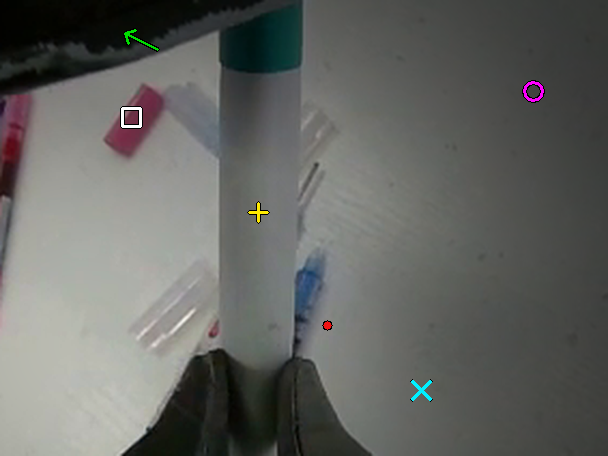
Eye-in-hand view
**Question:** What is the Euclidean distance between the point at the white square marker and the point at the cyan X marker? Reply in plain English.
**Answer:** distance from the point at the white square marker to the point at the cyan X marker is roughly 16.4 centimetres

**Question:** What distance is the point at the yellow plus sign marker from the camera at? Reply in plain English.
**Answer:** The z-distance from the camera to the point at the yellow plus sign marker is 12.9 centimetres.

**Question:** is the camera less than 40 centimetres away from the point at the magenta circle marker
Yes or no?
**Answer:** Yes.

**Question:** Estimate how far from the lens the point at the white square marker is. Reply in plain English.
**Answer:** The estimated depth of the point at the white square marker from the camera is 35.5 centimetres.

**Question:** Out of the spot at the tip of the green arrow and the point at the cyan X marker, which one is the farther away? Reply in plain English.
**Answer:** Of the two, the spot at the tip of the green arrow and the point at the cyan X marker, the farther is the point at the cyan X marker.

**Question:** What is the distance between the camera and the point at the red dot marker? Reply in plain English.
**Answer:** The estimated depth of the point at the red dot marker from the camera is 31.6 centimetres.

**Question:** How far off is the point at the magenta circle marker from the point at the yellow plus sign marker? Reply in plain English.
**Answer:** The distance of the point at the yellow plus sign marker from the point at the magenta circle marker is about 21.9 centimetres.

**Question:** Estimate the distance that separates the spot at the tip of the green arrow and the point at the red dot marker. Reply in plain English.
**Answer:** A straight line from the spot at the tip of the green arrow to the point at the red dot marker would be 25.0 centimetres long.

